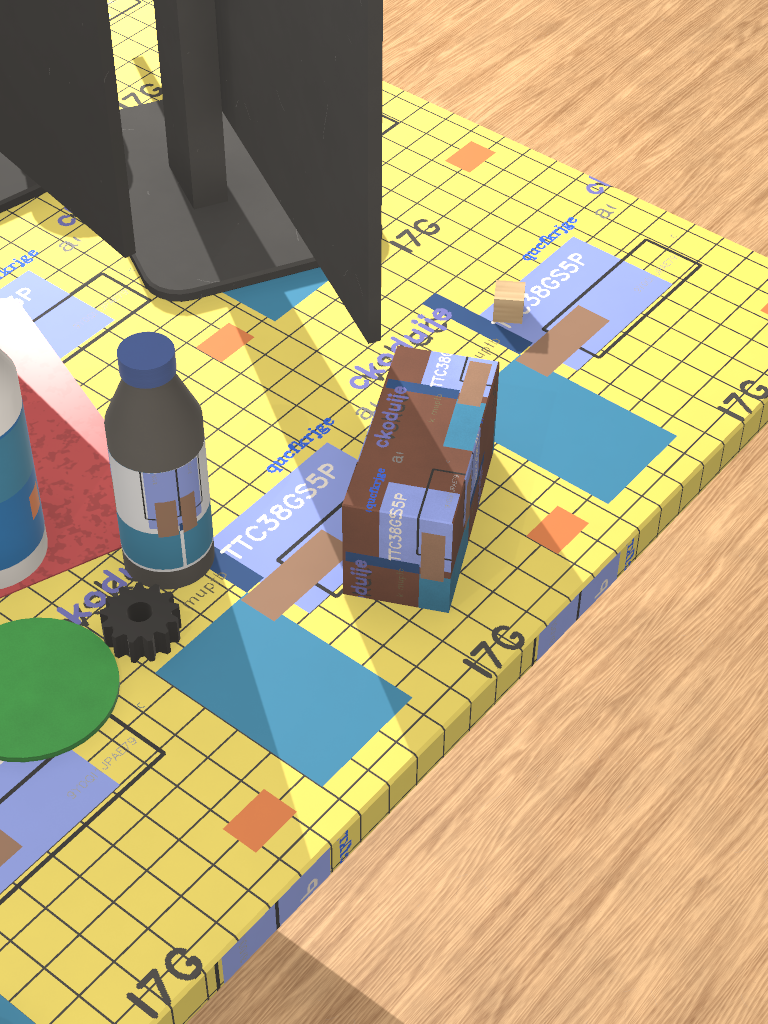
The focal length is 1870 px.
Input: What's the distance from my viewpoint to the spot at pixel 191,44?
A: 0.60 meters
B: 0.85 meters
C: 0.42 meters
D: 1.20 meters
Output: D: 1.20 meters
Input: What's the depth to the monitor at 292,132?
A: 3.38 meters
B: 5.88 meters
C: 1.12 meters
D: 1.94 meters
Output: C: 1.12 meters
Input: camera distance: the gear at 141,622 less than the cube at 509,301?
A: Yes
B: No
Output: A: Yes
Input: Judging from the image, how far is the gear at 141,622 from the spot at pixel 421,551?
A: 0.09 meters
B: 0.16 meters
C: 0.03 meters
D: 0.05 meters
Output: B: 0.16 meters
